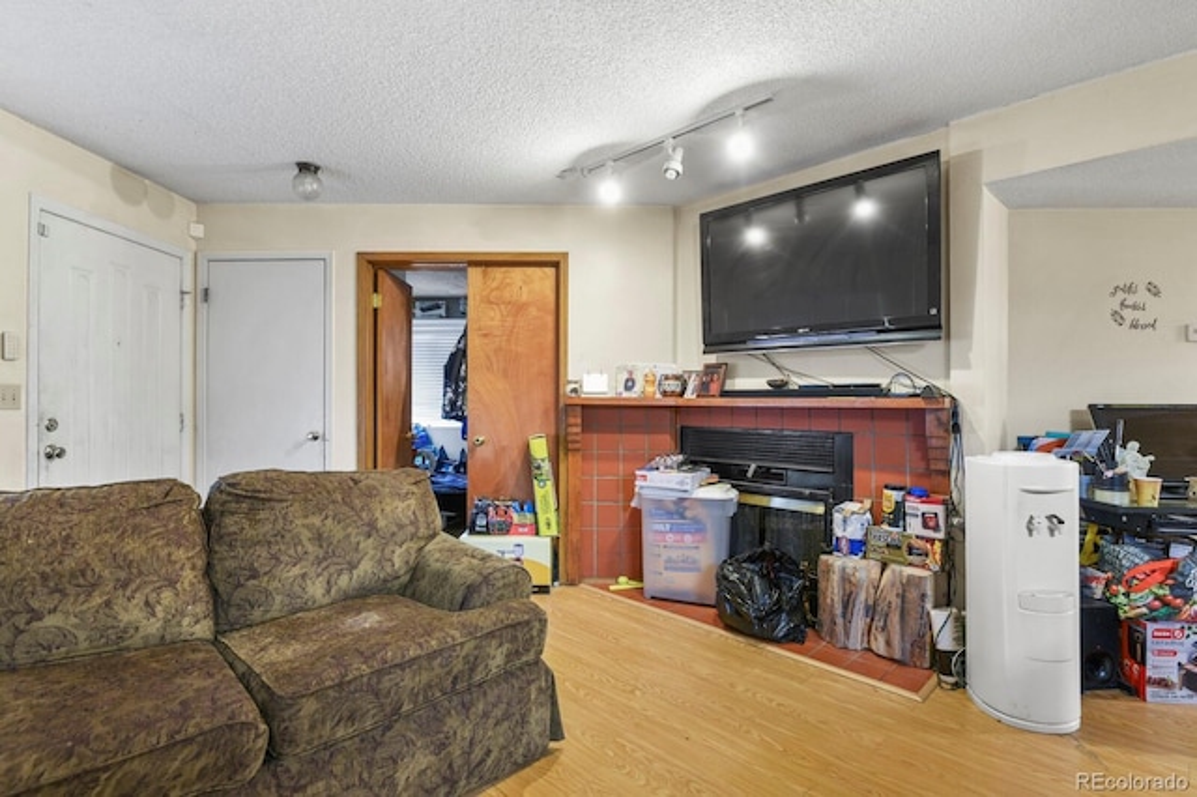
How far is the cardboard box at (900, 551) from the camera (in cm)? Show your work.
Endpoints: (865, 540), (945, 555)
Actual span ~ 35.9 cm
Span in pixels = sqrt((945 - 865)**2 + (555 - 540)**2) = 81 px
Focal length ~ 560 px
Distance from the camera = focal length * actual span / span in pixels = 560 * 35.9 / 81 = 248.2 cm
